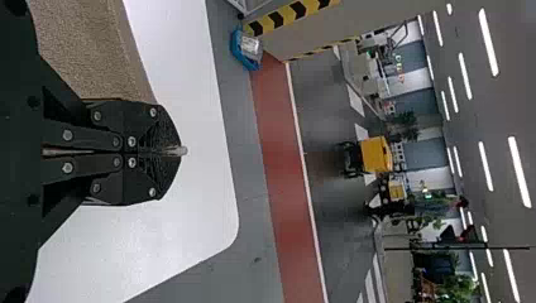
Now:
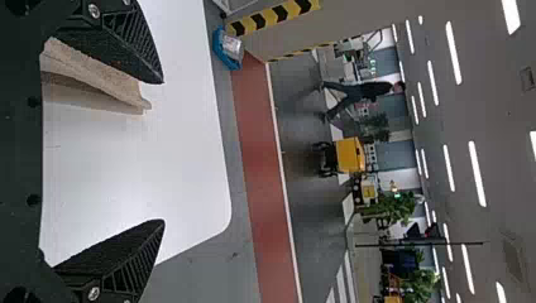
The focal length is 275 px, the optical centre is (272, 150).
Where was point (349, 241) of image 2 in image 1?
[377, 244]
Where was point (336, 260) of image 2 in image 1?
[364, 264]
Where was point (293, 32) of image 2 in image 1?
[313, 28]
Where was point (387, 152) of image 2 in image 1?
[416, 150]
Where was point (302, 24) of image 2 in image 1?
[322, 19]
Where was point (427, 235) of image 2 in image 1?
[464, 238]
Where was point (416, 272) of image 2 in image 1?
[452, 277]
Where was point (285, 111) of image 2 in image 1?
[306, 111]
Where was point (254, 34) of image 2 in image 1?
[272, 33]
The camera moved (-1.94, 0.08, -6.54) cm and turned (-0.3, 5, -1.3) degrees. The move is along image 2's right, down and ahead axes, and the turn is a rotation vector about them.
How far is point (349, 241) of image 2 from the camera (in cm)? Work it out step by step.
Same point in image 1: (377, 244)
Lens distortion: small
With the camera's turn undone = (377, 244) rotated by (0.3, -5, 1.3) degrees = (348, 242)
Shift in x = 348 - 349 = -1 px, too small to triangulate
Depth by eye: about 612.6 cm
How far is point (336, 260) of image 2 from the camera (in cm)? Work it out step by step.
Same point in image 1: (364, 264)
Lens distortion: small
With the camera's turn undone = (364, 264) rotated by (0.3, -5, 1.3) degrees = (335, 261)
Shift in x = 335 - 336 = -1 px, too small to triangulate
Depth by eye: about 488.4 cm
